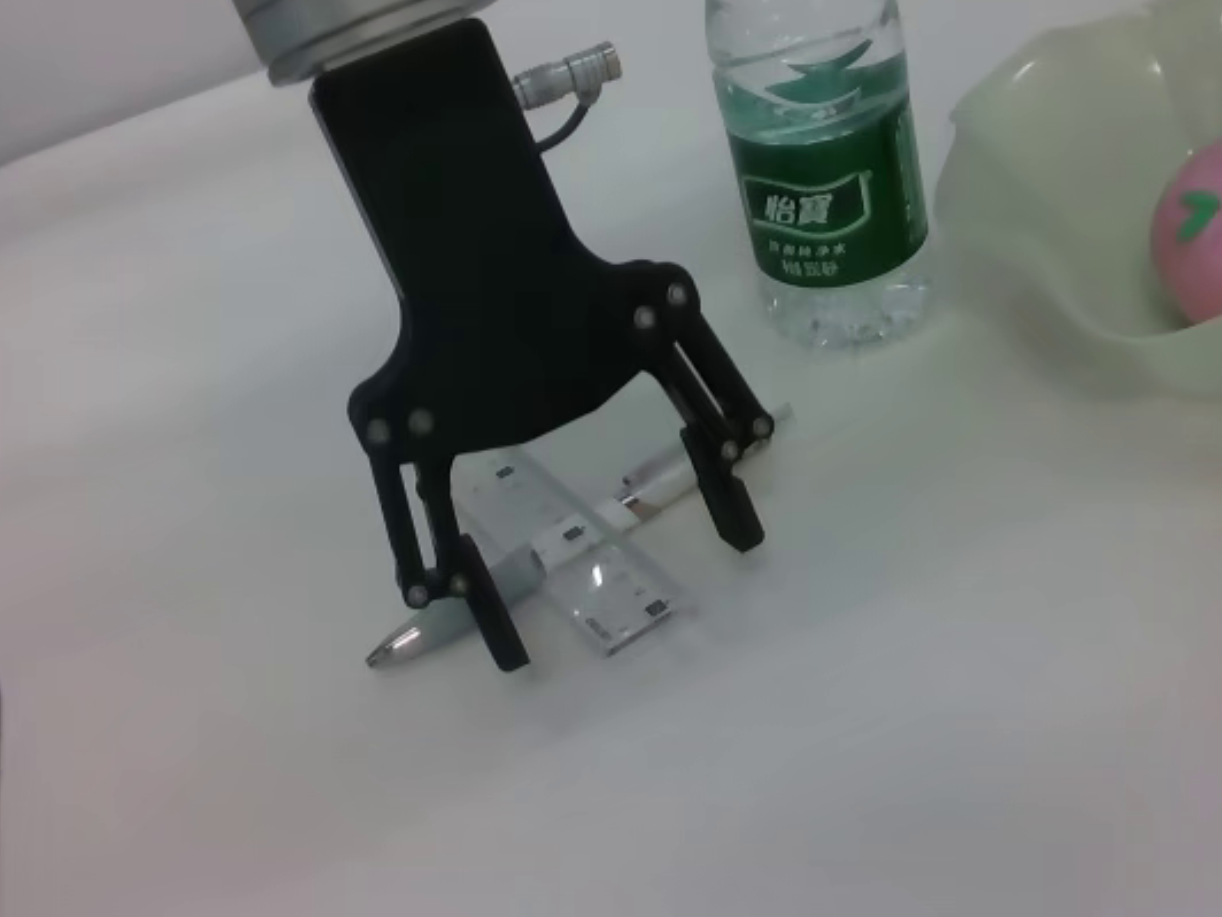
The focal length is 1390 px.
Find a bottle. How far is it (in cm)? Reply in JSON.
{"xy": [807, 54], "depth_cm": 40.6}
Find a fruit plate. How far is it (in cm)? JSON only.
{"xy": [1071, 136], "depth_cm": 48.1}
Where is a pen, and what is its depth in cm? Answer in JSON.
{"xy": [664, 479], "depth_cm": 42.7}
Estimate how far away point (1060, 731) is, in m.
0.330
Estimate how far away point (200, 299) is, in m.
0.597
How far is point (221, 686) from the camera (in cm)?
40.6
